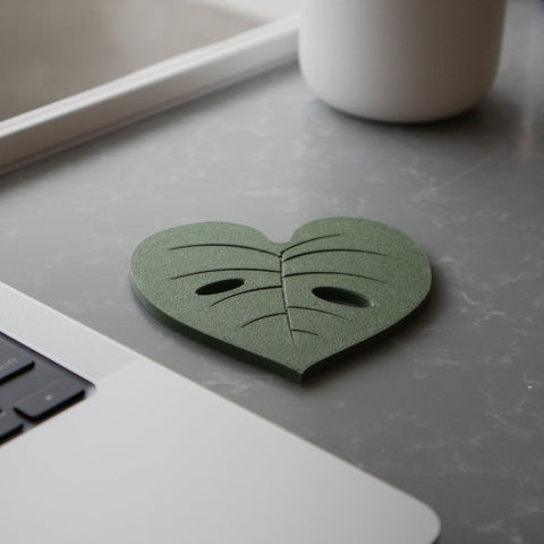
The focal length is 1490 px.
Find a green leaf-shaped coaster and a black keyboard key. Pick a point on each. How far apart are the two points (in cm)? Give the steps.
Green leaf-shaped coaster: at (282, 288), depth ≈ 43.6 cm
Black keyboard key: at (50, 399), depth ≈ 37.0 cm
Gap in the image plane ≈ 6.4 cm
Depth gap = 43.6 - 37.0 = 6.6 cm
Distance = √(gap in the image plane² + depth gap²) = √(6.4² + 6.6²) = 9.2 cm
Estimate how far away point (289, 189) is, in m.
0.503
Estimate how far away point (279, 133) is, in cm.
54.6
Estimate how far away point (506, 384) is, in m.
0.404
